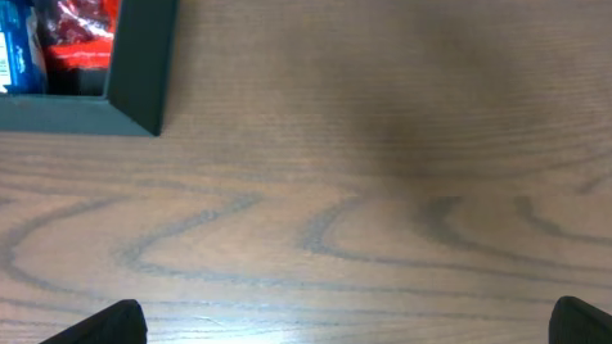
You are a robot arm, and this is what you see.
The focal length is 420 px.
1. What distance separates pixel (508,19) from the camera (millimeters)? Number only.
356
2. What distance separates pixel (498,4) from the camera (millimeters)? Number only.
359
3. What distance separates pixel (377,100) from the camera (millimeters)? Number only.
345
